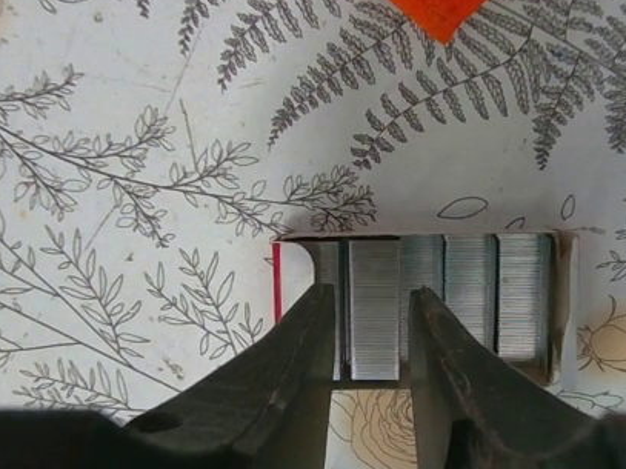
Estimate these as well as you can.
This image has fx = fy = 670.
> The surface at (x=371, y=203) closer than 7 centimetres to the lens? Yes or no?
No.
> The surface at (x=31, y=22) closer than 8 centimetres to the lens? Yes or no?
No.
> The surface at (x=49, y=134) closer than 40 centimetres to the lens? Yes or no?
Yes.
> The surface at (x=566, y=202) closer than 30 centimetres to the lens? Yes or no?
Yes.
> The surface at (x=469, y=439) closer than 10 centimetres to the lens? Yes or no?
Yes.
